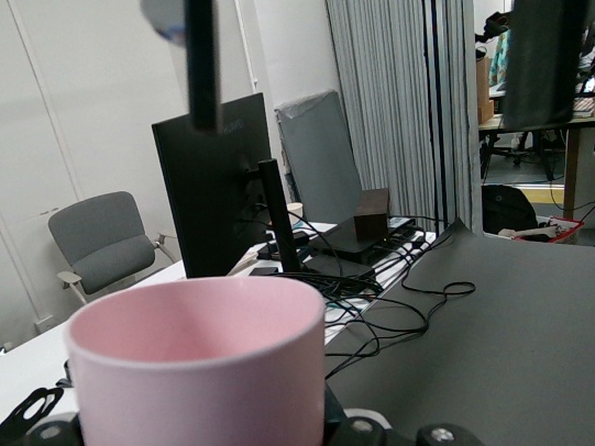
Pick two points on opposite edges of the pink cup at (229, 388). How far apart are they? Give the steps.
Real size ≈ 6.0 cm
Edge pixels: (76, 388), (322, 388)
Size in pixels = 322 - 76 = 246 px
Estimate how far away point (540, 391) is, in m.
0.59
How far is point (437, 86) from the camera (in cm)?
109.5
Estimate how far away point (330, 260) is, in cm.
108.5
